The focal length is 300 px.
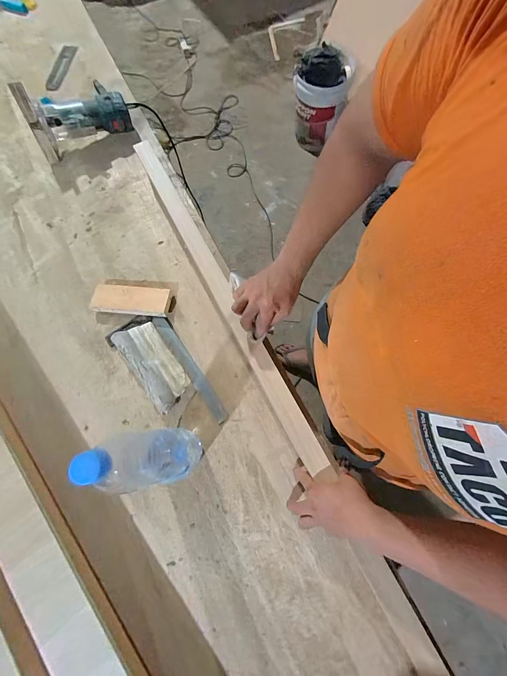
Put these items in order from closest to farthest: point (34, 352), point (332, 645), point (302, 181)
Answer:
point (332, 645) < point (34, 352) < point (302, 181)

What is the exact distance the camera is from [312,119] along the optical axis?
1.653 m

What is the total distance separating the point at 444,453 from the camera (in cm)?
20.8

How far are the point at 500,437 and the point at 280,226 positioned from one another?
1695mm

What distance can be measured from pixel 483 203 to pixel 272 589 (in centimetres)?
64.8

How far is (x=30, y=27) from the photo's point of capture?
41.75 inches

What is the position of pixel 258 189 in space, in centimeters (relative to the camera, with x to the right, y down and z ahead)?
(4.1, -87.7, 180.3)

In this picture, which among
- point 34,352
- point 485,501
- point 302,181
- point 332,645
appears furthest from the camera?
point 302,181

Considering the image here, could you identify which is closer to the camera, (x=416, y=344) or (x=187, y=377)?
(x=416, y=344)

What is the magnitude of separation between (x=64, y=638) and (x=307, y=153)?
2.148 m

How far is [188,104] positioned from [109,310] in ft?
6.846

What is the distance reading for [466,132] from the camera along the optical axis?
17.4 cm

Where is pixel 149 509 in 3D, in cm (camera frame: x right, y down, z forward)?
(-19.3, 32.6, 57.7)

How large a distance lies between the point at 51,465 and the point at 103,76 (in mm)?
1113

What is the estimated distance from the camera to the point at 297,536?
0.549m

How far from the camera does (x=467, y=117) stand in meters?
0.176

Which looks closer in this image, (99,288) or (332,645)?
(332,645)

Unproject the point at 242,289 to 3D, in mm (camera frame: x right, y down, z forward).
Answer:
(-17, -88, 559)

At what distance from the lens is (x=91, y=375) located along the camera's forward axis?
0.676 m

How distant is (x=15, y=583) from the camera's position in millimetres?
490

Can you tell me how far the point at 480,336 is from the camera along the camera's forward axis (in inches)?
6.56

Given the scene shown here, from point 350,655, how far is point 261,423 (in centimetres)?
41.6
